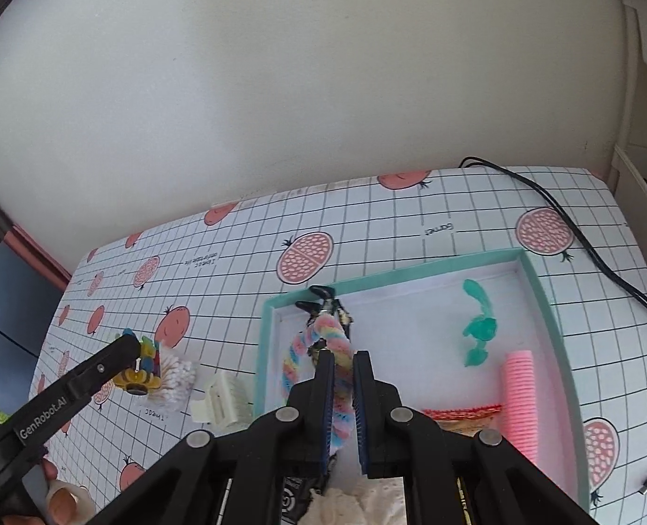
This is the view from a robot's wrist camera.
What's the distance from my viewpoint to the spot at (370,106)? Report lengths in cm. 35.6 centimetres
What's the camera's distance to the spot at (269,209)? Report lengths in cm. 39.9 centimetres
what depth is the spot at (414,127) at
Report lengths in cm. 36.5 centimetres
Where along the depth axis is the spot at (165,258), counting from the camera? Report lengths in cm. 44.8 centimetres
